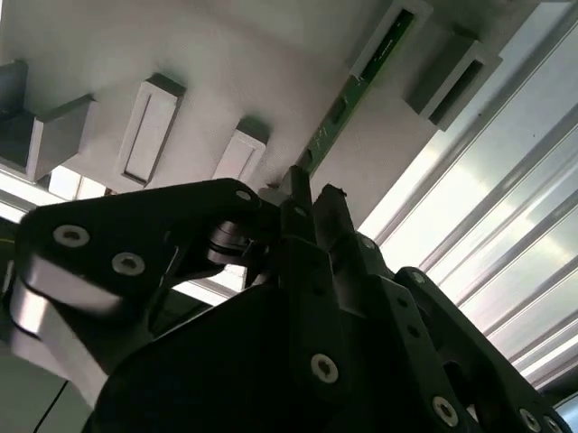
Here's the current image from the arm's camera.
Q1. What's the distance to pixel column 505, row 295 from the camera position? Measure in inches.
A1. Approx. 9.7 inches

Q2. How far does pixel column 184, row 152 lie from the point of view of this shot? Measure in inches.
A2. Approx. 7.6 inches

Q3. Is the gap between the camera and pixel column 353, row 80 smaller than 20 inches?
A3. Yes

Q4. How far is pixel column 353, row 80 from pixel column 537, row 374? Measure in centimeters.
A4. Approx. 29.0 centimeters

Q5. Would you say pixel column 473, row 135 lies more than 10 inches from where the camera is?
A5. No

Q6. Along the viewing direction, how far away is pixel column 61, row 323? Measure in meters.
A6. Approx. 0.067 meters

